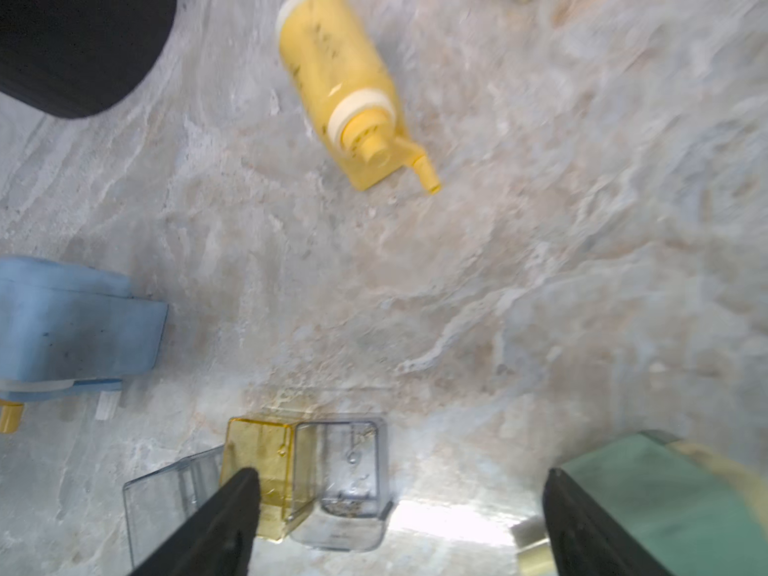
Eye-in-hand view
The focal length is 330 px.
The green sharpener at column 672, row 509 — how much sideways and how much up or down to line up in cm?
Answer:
right 9.1 centimetres and down 2.4 centimetres
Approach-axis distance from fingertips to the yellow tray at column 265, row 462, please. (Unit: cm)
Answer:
7.3 centimetres
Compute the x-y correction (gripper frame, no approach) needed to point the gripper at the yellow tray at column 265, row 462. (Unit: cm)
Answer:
left 8.5 centimetres and down 8.2 centimetres
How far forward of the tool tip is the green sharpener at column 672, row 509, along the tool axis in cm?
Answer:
1.0 centimetres
